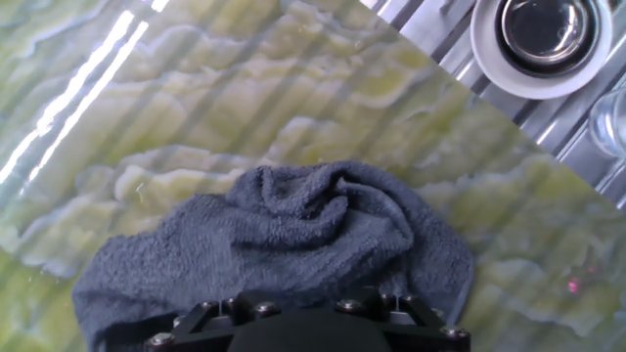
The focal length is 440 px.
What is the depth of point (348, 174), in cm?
29.4
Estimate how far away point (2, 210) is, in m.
0.36
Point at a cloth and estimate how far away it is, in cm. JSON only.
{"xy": [318, 230], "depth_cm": 27.0}
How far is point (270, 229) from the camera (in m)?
0.26
